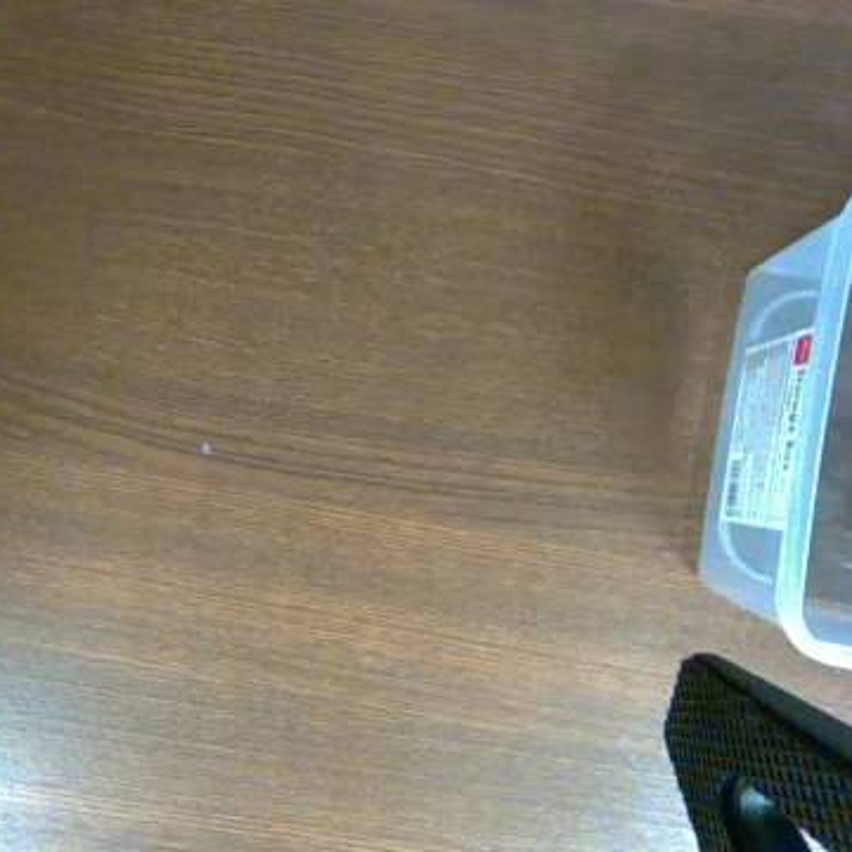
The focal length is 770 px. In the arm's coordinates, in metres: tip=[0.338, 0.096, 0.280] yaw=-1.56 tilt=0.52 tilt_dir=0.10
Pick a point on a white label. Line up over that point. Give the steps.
White label: pixel (775, 363)
Going straight down, the gripper lands at: (340, 532)
Gap right in the picture ≈ 0.183 m
Gap up in the picture ≈ 0.078 m
Picture right, in the arm's axes = (cos(yaw), sin(yaw)) = (cos(-1.56), sin(-1.56)) = (0.011, -1.000)
Picture up, in the arm's axes = (-sin(yaw), cos(yaw)) = (1.000, 0.011)
Move = gap right × picture right + gap up × picture up = 0.183 × (0.011, -1.000) + 0.078 × (1.000, 0.011) = (0.080, -0.182) m
New position = tip + move = (0.338, 0.096) + (0.080, -0.182) = (0.418, -0.086) m
Distance to move = √(0.080² + (-0.182)²) = 0.199 m
Lined up to begin with (within 0.02 m)? 0.199 ≥ 0.02, so no
